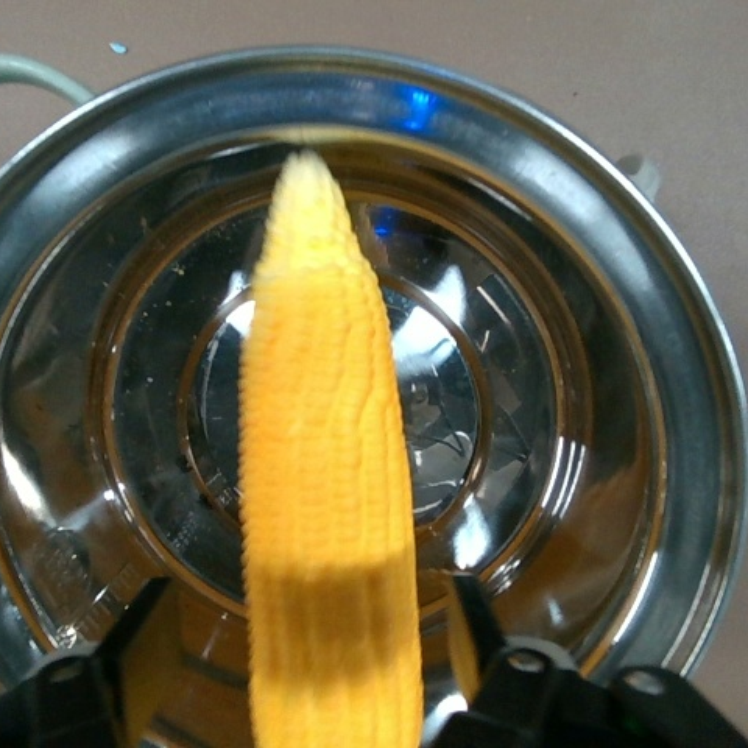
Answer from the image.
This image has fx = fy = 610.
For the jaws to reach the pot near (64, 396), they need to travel 9.0 cm to the left, 4.7 cm up and 5.2 cm forward.
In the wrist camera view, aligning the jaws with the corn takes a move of 0.3 cm to the right and 3.3 cm up.
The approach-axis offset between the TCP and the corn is 0.9 cm.
